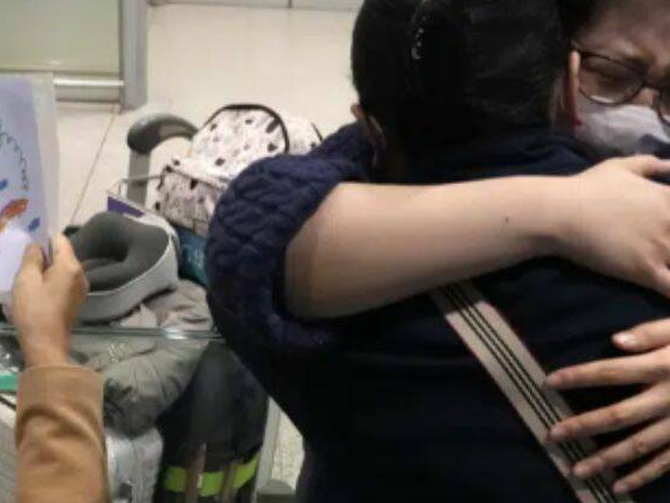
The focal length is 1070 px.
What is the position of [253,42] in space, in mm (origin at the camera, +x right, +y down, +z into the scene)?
(-512, -1295, 6781)

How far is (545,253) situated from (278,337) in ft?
0.65

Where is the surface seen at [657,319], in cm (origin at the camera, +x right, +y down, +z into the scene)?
(22, 5, 77)

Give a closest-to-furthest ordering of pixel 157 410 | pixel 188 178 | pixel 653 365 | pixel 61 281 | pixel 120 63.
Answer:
pixel 653 365 < pixel 61 281 < pixel 157 410 < pixel 188 178 < pixel 120 63

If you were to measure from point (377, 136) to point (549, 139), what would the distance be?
127 mm

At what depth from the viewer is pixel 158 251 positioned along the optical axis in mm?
1501

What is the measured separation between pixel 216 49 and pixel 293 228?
5.88 meters

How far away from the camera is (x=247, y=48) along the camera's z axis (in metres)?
6.60

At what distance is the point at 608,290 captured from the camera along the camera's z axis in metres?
0.78

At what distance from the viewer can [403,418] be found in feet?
2.58

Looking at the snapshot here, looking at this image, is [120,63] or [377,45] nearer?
[377,45]

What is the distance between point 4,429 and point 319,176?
0.69 m

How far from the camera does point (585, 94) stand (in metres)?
0.90

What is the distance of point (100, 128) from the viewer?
470 cm

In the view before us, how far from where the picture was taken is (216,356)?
1.34 metres

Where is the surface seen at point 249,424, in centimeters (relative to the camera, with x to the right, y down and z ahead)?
(-12, 25, 152)

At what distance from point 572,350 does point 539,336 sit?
0.02 metres

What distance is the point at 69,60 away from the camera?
511 cm

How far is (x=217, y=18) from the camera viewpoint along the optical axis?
7567 millimetres

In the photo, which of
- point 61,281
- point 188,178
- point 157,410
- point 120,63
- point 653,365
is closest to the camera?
point 653,365

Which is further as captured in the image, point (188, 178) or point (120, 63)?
point (120, 63)

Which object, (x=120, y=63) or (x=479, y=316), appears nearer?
(x=479, y=316)
